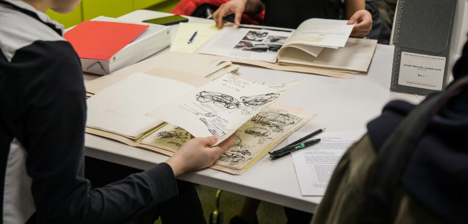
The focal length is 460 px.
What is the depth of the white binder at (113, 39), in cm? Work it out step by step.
Edges: (81, 63), (171, 27)
Physical span ~ 28.6 cm
Span in the image = sqrt((171 - 81)**2 + (63 - 27)**2) = 97 px
Depth = focal length * physical span / span in the image = 460 * 28.6 / 97 = 135.6 cm
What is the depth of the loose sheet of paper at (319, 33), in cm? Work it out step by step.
Edges: (284, 44), (354, 25)
Physical span ~ 21.6 cm
Span in the image = sqrt((354 - 284)**2 + (44 - 25)**2) = 73 px
Depth = focal length * physical span / span in the image = 460 * 21.6 / 73 = 136.1 cm
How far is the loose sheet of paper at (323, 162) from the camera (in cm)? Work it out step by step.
Edges: (345, 131), (303, 196)
Physical span ~ 14.9 cm
Span in the image = sqrt((345 - 303)**2 + (196 - 131)**2) = 77 px
Depth = focal length * physical span / span in the image = 460 * 14.9 / 77 = 89.0 cm
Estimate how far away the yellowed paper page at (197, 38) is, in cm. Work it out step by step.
Edges: (175, 31), (217, 33)
Physical span ~ 14.6 cm
Span in the image = sqrt((217 - 175)**2 + (33 - 31)**2) = 42 px
Depth = focal length * physical span / span in the image = 460 * 14.6 / 42 = 159.9 cm
